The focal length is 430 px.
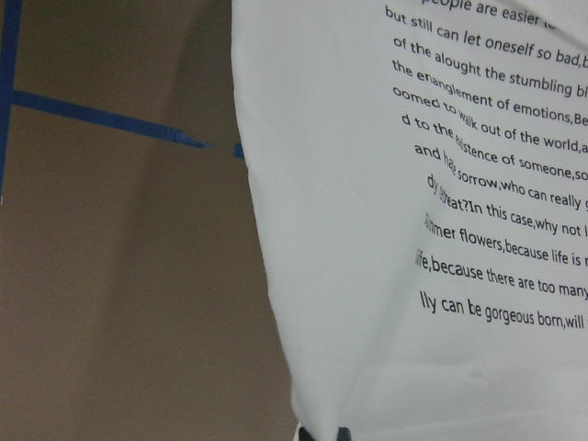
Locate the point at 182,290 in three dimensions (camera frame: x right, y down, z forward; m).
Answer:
(-0.082, 0.050, 0.313)

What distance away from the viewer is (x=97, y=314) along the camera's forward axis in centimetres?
30.7

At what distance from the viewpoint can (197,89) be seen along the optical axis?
0.974ft

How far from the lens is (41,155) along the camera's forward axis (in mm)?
284

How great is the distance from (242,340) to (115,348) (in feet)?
0.303

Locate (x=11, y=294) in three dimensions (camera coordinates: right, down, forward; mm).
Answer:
(-196, 50, 295)

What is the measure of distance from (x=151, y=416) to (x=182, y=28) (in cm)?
28.4

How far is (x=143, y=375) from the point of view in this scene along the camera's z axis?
0.319 m

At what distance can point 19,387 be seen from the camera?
30.7cm

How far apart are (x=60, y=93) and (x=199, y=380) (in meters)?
0.228

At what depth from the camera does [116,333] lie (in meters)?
0.310

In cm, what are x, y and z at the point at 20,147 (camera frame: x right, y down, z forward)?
(-18.1, -5.0, 28.1)

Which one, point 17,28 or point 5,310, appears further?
point 5,310

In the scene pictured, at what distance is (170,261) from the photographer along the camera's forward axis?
12.14 inches

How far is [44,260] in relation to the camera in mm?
296

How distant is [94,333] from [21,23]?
0.700 feet

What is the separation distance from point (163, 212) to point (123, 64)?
4.08 inches

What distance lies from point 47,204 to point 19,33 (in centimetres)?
11.2

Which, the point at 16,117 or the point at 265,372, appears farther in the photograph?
the point at 265,372

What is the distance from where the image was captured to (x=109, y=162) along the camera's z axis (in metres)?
0.291
